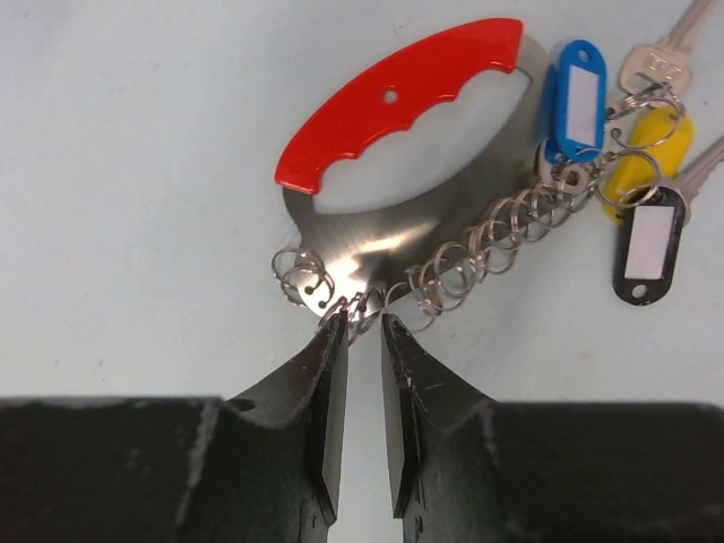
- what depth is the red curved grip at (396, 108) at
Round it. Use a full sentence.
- Relative to the camera, the red curved grip at (396, 108) sits at a depth of 19 centimeters.
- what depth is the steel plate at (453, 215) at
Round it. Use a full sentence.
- Relative to the camera, the steel plate at (453, 215) sits at a depth of 19 centimeters.
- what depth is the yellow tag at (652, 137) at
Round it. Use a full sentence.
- Relative to the camera, the yellow tag at (652, 137) sits at a depth of 18 centimeters.
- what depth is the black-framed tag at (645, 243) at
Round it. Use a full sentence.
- Relative to the camera, the black-framed tag at (645, 243) sits at a depth of 18 centimeters.
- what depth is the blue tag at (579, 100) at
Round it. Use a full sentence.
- Relative to the camera, the blue tag at (579, 100) sits at a depth of 17 centimeters.
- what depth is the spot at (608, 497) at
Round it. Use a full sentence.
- Relative to the camera, the spot at (608, 497) sits at a depth of 3 centimeters.
